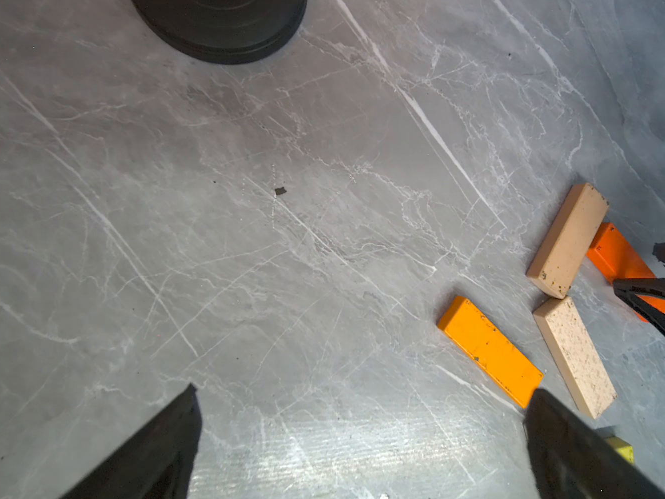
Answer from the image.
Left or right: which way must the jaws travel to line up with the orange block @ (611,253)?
Looks like right.
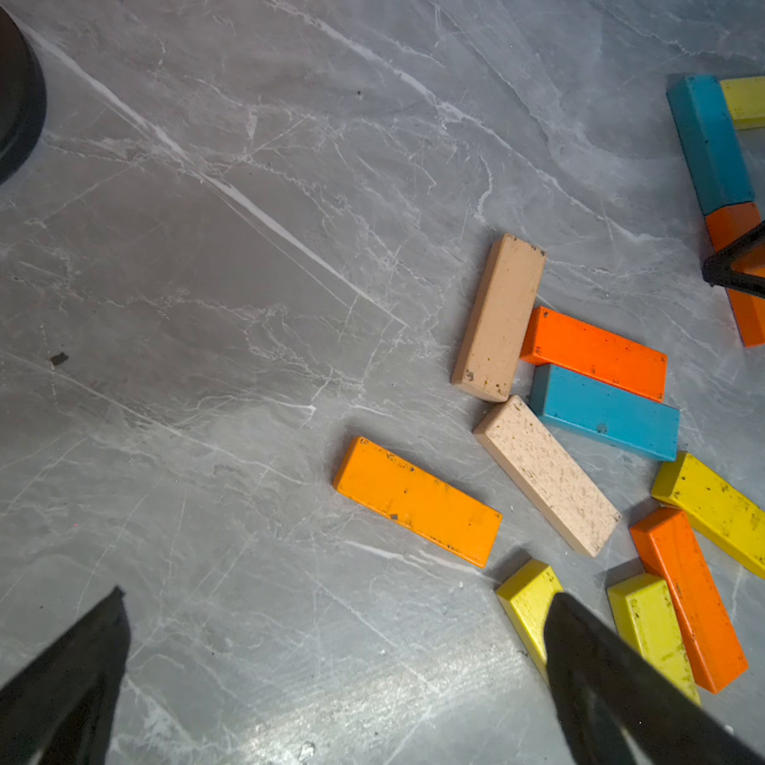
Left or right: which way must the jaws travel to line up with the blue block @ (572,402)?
Looks like right.
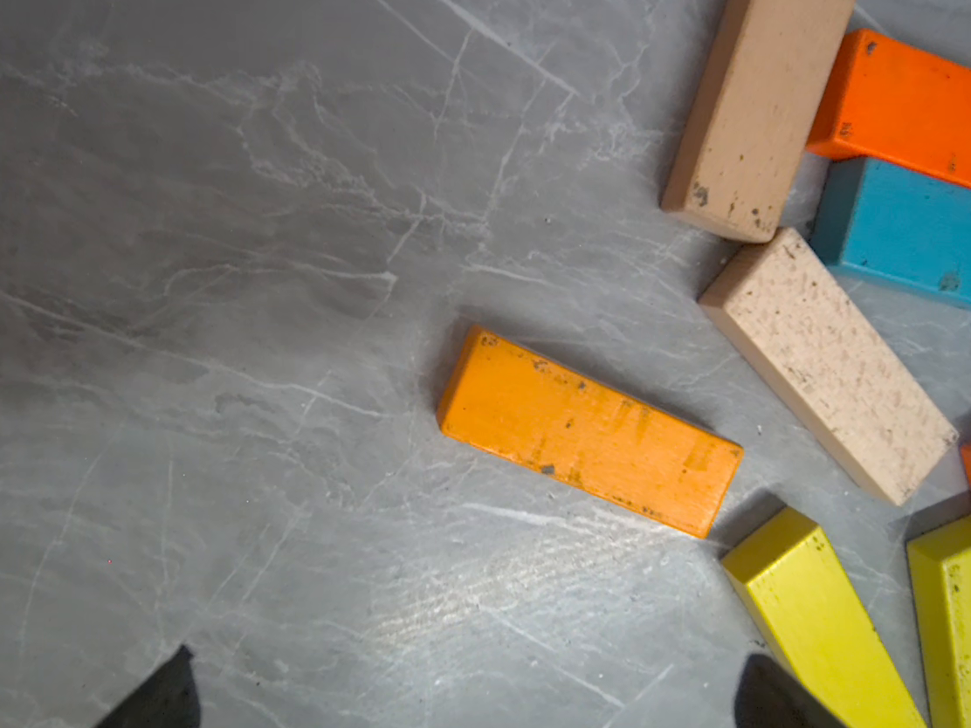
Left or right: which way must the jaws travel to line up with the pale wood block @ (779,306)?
Looks like right.
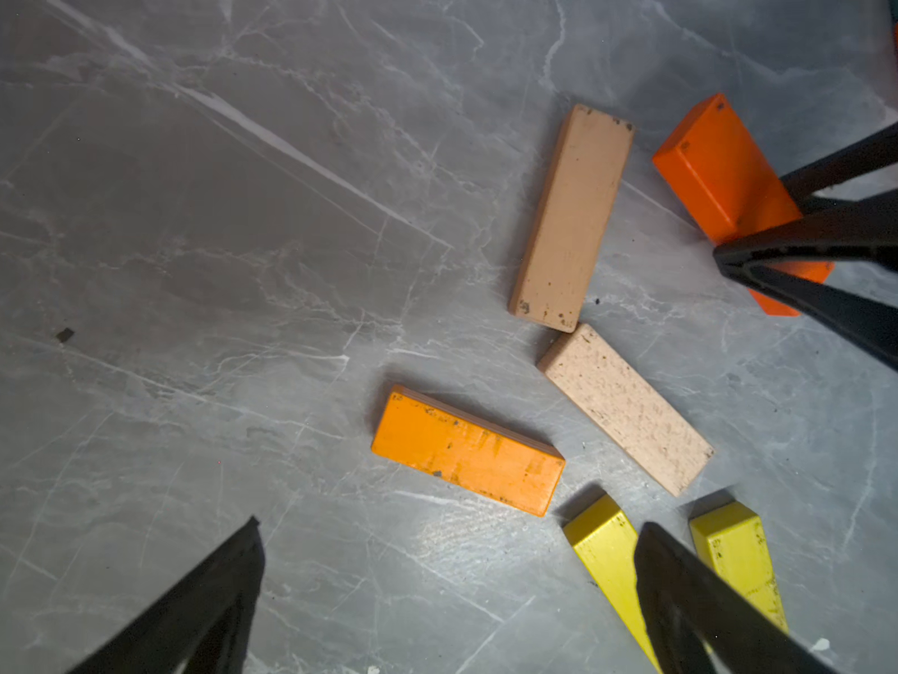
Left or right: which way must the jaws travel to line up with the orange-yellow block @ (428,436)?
Looks like left.
